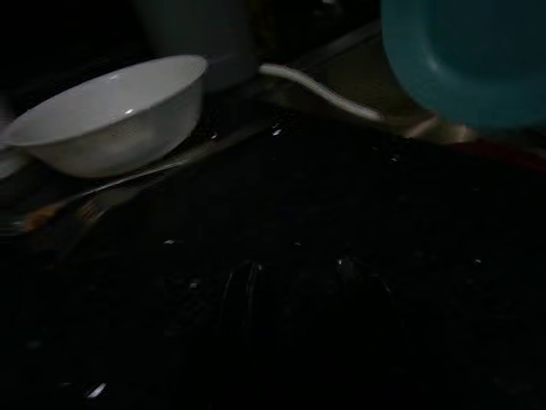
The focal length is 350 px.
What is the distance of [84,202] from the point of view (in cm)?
20.1

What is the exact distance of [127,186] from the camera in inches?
7.83

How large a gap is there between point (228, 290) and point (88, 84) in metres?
0.313

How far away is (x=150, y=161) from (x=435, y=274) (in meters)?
0.163

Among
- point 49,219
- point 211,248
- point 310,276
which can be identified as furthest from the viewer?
point 49,219

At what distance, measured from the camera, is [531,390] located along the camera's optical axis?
0.254 feet

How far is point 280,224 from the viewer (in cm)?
15.2

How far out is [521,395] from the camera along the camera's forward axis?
76 mm

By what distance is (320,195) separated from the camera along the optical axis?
6.33 inches

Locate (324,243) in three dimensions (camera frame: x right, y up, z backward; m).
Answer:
(0.019, -0.015, -0.135)

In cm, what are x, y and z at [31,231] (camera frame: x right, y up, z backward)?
(-13.3, -1.5, -18.7)

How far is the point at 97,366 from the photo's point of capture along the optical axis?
112mm

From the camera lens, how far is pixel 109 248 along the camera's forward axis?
0.163 meters

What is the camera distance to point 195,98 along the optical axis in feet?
0.842

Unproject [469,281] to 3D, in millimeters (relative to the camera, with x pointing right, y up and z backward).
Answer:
(61, -24, -108)

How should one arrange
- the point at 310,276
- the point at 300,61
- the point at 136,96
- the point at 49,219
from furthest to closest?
1. the point at 300,61
2. the point at 136,96
3. the point at 49,219
4. the point at 310,276

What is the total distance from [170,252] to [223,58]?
266mm

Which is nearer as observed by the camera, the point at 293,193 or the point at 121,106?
the point at 293,193

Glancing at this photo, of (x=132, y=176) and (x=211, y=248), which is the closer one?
(x=211, y=248)

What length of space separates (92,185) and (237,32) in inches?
9.42

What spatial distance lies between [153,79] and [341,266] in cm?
28.7

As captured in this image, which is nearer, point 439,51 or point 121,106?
point 439,51

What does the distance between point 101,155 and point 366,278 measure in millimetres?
210
